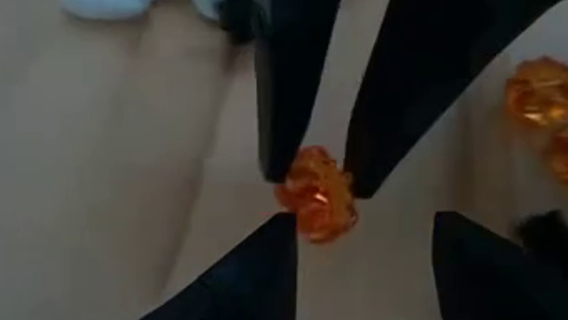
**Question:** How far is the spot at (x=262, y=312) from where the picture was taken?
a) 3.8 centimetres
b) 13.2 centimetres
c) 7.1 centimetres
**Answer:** c

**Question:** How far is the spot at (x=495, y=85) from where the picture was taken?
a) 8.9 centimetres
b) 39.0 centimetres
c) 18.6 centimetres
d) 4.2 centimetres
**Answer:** c

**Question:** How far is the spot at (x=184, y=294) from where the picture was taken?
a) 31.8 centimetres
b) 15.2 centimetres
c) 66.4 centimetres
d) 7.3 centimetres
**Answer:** d

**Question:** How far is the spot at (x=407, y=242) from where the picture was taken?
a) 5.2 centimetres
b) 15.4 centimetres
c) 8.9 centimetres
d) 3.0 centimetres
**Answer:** b

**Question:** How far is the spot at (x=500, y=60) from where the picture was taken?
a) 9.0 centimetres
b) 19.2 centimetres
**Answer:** b

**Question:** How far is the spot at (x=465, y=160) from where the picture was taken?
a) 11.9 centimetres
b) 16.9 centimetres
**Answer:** b

